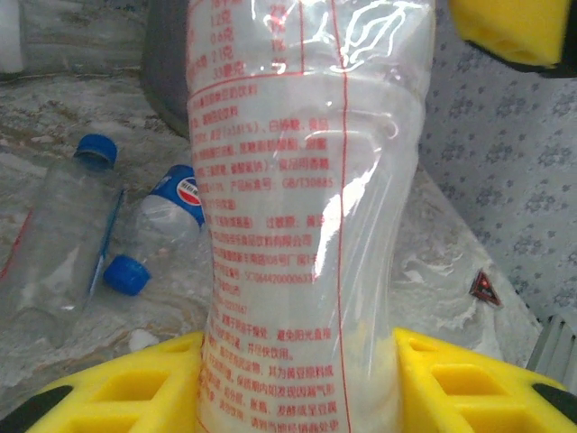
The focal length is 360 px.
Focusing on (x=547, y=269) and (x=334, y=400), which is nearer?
(x=334, y=400)

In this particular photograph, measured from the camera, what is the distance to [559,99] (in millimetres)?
583

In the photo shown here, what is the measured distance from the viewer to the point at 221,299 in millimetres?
62

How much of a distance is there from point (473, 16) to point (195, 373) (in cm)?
15.9

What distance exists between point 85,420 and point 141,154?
0.34m

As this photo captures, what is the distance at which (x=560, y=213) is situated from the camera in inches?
24.46

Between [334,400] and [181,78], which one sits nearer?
[334,400]

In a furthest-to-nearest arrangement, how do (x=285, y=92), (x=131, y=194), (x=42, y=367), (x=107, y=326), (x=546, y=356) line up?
(x=546, y=356)
(x=131, y=194)
(x=107, y=326)
(x=42, y=367)
(x=285, y=92)

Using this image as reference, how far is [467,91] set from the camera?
677mm

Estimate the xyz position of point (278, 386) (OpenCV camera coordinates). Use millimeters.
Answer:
(-2, 26, 55)

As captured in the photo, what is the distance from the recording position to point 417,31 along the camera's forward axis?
0.210 ft

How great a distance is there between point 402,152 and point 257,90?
0.03m

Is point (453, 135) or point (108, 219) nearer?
point (108, 219)

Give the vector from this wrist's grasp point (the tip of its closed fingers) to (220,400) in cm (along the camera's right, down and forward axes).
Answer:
(-1.4, -0.4, -3.3)

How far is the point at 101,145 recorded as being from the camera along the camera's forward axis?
299 millimetres

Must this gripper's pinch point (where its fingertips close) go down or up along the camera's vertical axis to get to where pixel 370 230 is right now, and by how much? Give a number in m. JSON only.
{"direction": "up", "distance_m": 0.033}

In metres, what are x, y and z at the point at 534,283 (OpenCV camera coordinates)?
(0.467, 0.129, 0.678)

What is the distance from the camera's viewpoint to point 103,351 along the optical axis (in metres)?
0.26

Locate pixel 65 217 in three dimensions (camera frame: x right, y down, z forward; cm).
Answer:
(-15.9, 0.1, 24.4)

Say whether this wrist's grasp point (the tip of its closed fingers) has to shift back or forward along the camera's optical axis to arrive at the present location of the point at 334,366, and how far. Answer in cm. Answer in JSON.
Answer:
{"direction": "back", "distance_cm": 3.7}

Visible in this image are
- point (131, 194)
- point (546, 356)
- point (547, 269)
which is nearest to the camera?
point (131, 194)

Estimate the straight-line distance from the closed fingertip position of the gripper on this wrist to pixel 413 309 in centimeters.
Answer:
40.4

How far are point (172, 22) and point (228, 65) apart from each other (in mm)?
323

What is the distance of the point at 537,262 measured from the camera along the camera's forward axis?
2.179 ft

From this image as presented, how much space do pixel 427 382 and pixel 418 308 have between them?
434 mm

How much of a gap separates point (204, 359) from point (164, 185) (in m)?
0.25

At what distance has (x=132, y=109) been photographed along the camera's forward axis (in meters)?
0.39
